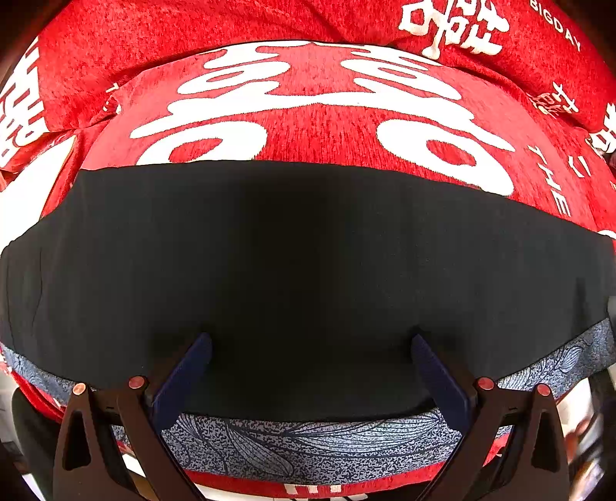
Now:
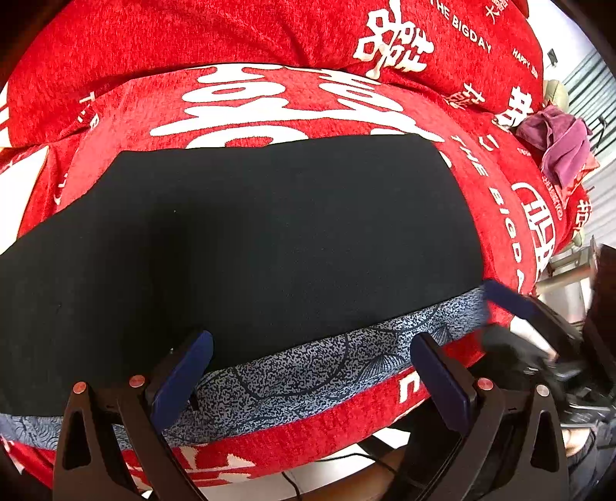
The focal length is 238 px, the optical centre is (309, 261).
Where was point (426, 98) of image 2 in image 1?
[506, 92]
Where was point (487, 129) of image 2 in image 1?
[579, 148]
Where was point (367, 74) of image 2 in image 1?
[423, 52]
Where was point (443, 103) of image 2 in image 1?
[528, 104]
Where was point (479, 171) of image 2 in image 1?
[558, 206]
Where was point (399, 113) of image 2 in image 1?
[452, 101]
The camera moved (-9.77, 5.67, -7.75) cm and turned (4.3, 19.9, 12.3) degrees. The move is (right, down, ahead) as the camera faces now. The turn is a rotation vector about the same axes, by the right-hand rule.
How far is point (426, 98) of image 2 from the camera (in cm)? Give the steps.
In image 1: (506, 92)
Lens distortion: too large to triangulate
Estimated depth ≈ 39.6 cm
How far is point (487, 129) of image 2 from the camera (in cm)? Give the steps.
In image 1: (579, 148)
Lens distortion: too large to triangulate
Estimated depth ≈ 45.2 cm
